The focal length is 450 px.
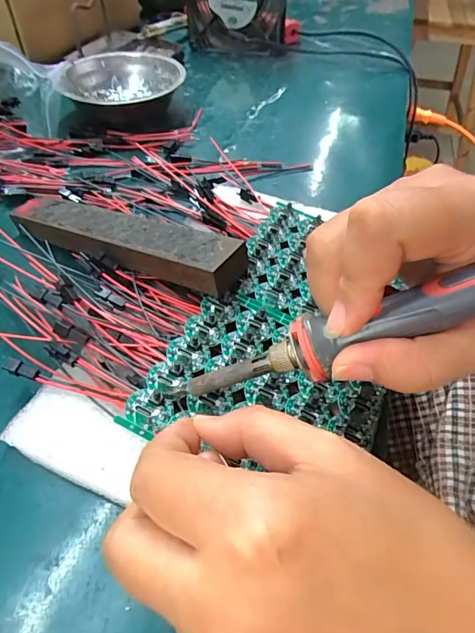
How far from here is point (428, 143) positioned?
26.26 inches

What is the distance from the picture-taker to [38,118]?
0.443 metres

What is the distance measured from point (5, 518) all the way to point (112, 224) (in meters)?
0.177

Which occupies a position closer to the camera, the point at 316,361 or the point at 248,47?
the point at 316,361

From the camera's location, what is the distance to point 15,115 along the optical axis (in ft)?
1.441

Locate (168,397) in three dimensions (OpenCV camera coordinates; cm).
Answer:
(-3.2, 3.8, 20.8)

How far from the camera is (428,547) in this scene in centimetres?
12.1

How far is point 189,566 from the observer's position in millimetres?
116

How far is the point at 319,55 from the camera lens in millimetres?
573

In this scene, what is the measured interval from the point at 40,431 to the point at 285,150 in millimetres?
334

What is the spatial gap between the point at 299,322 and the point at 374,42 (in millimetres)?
564

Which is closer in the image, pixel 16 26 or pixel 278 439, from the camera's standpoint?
pixel 278 439

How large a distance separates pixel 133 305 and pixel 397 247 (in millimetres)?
161

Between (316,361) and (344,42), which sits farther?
(344,42)

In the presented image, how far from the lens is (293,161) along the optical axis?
417 mm

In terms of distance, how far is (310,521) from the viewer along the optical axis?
11.2cm

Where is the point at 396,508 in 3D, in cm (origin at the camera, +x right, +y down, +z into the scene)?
(4.5, 5.4, 12.6)

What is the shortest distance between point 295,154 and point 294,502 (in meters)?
0.373

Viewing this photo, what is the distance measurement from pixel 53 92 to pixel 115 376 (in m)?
0.330

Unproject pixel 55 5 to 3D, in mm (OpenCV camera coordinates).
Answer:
(-207, -354, 512)

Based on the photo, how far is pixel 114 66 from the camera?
0.494m

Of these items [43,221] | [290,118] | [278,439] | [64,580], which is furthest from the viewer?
[290,118]

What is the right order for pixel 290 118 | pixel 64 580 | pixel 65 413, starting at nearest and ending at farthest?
1. pixel 64 580
2. pixel 65 413
3. pixel 290 118
